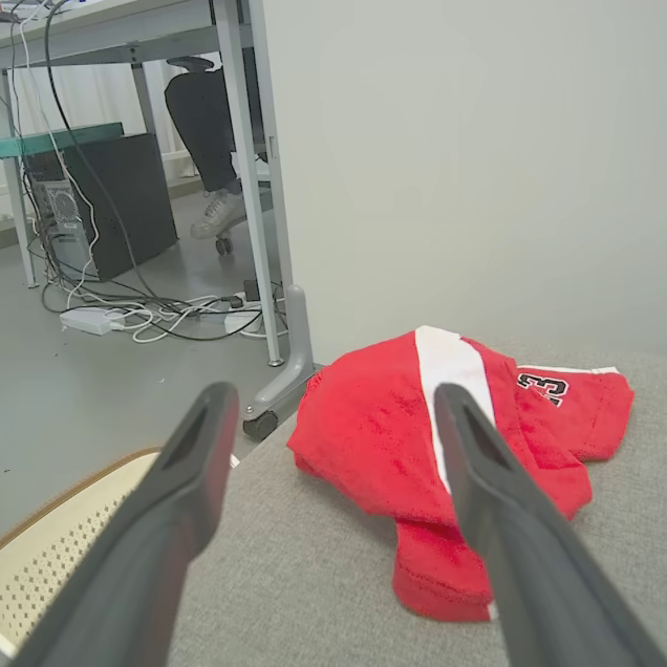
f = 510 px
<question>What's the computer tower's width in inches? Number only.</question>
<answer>17.8</answer>
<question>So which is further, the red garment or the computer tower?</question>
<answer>computer tower</answer>
